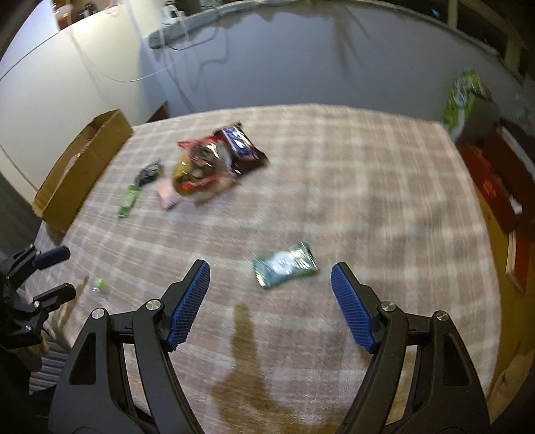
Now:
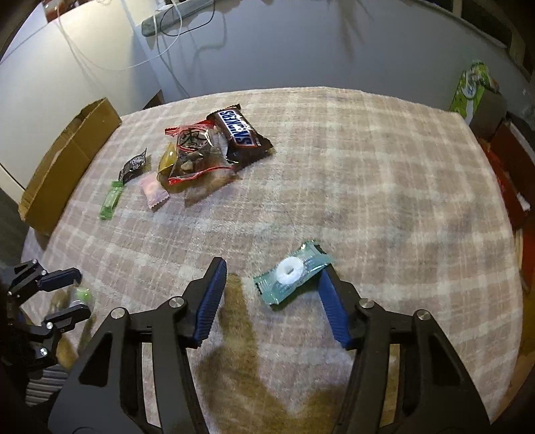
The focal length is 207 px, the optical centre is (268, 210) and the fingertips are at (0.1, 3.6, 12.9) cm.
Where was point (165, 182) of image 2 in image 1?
[178, 187]
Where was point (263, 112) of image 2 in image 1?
[261, 129]
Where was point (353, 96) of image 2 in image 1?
[340, 113]
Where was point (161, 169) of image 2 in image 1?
[175, 176]
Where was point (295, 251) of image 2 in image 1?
[285, 244]
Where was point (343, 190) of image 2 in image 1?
[323, 194]
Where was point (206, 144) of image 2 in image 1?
[213, 156]
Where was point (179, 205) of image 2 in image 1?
[190, 206]
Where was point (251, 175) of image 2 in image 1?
[249, 182]
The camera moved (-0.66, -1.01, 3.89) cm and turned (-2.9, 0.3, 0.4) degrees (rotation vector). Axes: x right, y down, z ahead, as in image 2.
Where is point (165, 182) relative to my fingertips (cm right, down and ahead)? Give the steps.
Same point in image 1: (178, 187)
Lens distortion: too large to triangulate
Depth ≈ 17.0 cm
Right of the camera ≈ -9.4 cm
Down from the camera ≈ -2.6 cm
Offset = (right, down, depth) - fingertips = (-9.4, -2.6, 17.0) - (0.1, 3.6, 12.9) = (-9.5, -6.2, 4.1) cm
Between the fingers? no
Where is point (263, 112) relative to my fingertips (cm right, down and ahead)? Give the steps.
Same point in image 1: (261, 129)
Lens distortion: small
With the camera's turn undone = (261, 129) rotated by (2.9, -0.3, -0.4) degrees = (259, 117)
Disparity in y = 117 - 112 = 5 px, too small to triangulate
Depth ≈ 21.3 cm
Right of the camera ≈ -0.6 cm
Down from the camera ≈ -11.0 cm
Offset = (right, down, depth) - fingertips = (-0.6, -11.0, 21.3) - (0.1, 3.6, 12.9) = (-0.7, -14.6, 8.4) cm
Between the fingers? no
